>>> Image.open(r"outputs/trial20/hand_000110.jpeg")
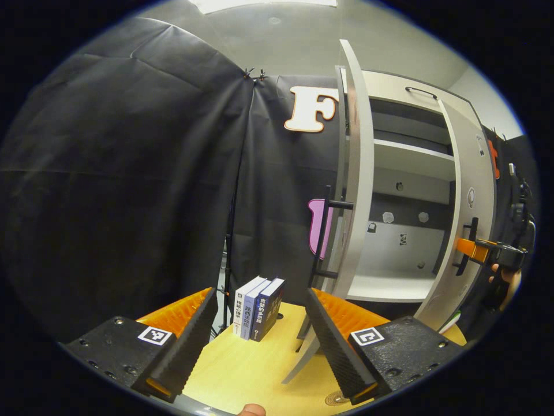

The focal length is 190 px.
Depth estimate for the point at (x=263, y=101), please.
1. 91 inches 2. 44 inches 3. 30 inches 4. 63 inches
3. 30 inches

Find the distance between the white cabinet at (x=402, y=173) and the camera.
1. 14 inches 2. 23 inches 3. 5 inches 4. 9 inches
2. 23 inches

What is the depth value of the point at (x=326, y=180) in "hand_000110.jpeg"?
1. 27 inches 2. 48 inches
1. 27 inches

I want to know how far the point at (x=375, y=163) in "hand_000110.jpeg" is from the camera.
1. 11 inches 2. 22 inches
2. 22 inches

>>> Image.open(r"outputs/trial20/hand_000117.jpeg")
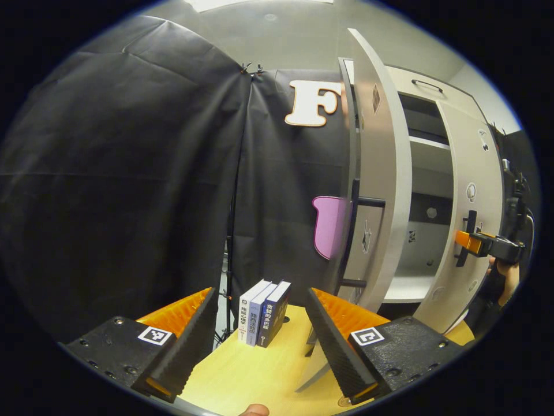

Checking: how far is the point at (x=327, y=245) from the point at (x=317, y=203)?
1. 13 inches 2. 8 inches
2. 8 inches

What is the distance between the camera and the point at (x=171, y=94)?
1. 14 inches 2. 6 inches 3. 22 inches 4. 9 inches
1. 14 inches

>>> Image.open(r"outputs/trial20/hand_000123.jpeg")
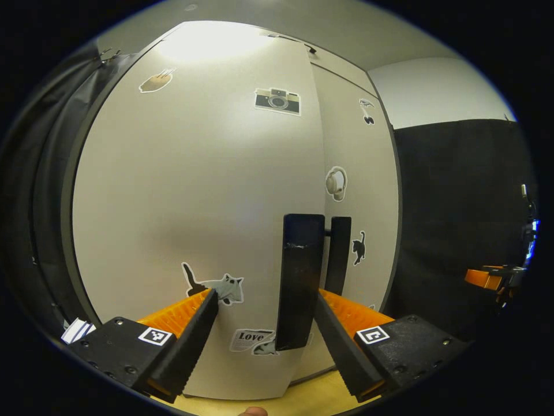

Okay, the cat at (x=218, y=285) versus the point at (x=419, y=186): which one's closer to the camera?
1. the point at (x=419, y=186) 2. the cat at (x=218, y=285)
2. the cat at (x=218, y=285)

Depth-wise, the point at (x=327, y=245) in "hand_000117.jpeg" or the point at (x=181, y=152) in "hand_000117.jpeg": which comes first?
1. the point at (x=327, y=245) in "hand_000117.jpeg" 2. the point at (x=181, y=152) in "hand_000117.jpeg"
2. the point at (x=181, y=152) in "hand_000117.jpeg"

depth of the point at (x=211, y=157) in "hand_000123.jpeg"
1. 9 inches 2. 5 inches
2. 5 inches

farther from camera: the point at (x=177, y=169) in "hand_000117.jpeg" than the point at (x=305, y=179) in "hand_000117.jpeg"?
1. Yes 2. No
2. No

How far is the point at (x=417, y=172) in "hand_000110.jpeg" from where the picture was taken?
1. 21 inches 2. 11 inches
1. 21 inches

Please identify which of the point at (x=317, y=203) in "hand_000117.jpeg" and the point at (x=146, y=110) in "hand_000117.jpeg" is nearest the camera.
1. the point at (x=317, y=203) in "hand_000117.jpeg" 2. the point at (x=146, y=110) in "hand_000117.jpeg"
2. the point at (x=146, y=110) in "hand_000117.jpeg"

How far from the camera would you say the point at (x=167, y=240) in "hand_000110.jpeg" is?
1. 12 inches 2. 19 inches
2. 19 inches

